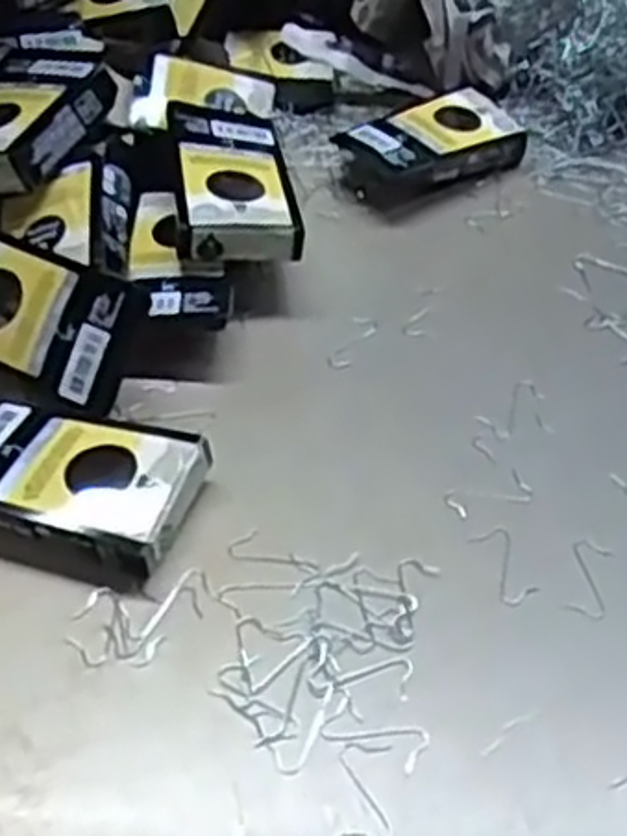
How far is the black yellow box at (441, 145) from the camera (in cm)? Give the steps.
Opposite edges: (343, 178), (525, 128)
Real size ≈ 10.1 cm
Apparent size = √((525 − 343)² + (178 − 128)²) = 189 px
Focal length ≈ 1120 px
Distance = focal length × real size ÷ apparent size = 1120 × 10.1 ÷ 189 = 59.9 cm
